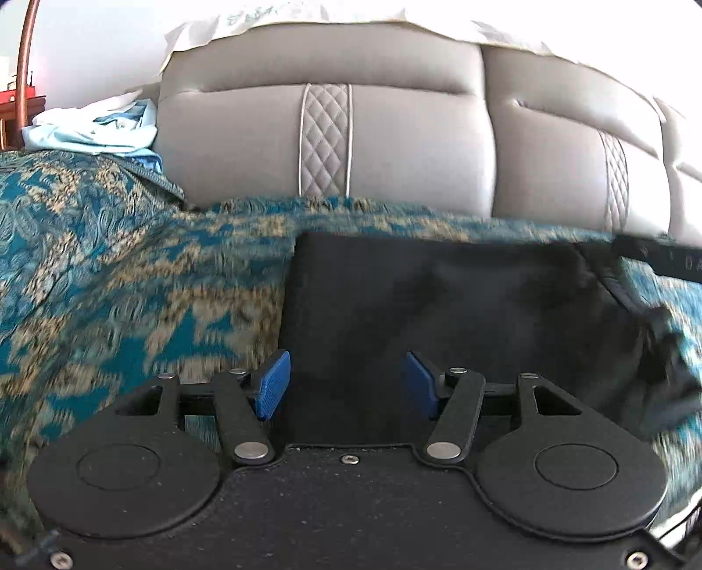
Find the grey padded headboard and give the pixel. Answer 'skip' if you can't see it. (395, 140)
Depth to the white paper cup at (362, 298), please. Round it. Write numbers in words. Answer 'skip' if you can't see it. skip
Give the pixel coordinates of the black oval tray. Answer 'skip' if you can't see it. skip
